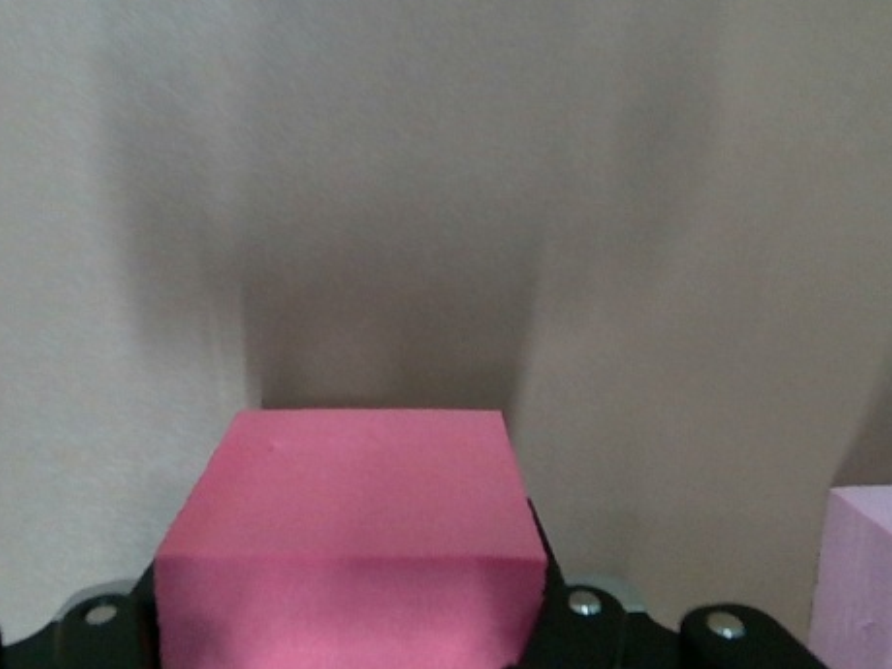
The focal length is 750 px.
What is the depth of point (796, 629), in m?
0.23
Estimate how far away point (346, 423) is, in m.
0.16
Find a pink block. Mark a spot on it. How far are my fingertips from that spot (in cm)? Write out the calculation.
Where the fingertips would meet: at (362, 526), depth ≈ 16.4 cm
Pink block: at (350, 565), depth ≈ 11.0 cm
Forward = object depth - fingertip depth = 11.0 - 16.4 = -5.4 cm
Right of the fingertips ≈ 0.2 cm
Down from the fingertips ≈ -1.4 cm
Total distance = sqrt(forward^2 + right^2 + down^2) = sqrt((-5.4)^2 + 0.2^2 + (-1.4)^2) = 5.6 cm
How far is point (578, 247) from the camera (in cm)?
19.3
